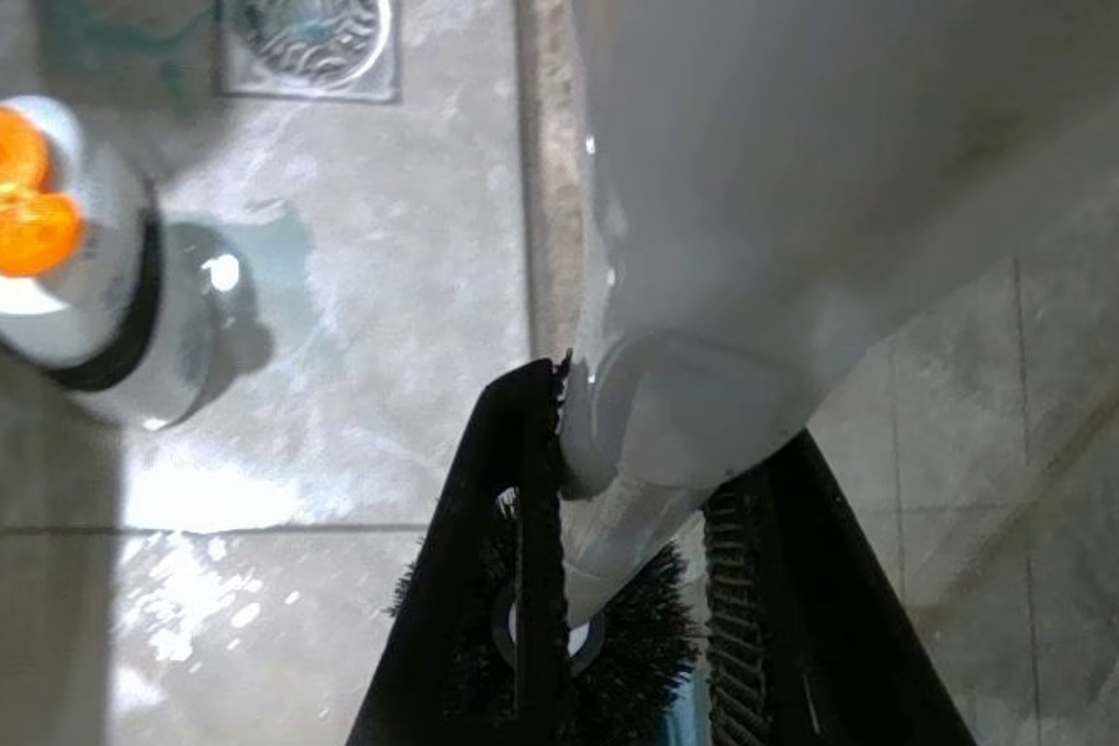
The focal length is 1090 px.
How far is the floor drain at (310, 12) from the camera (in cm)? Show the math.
Real size ~ 9.5 cm
Endpoints: (224, 11), (394, 13)
Apparent size = sqrt((394 - 224)**2 + (13 - 11)**2) = 170 px
Depth = focal length * real size / apparent size = 1090 * 9.5 / 170 = 60.9 cm
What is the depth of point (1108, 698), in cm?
60.2
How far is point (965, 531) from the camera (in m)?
0.605
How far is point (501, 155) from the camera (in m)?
0.611
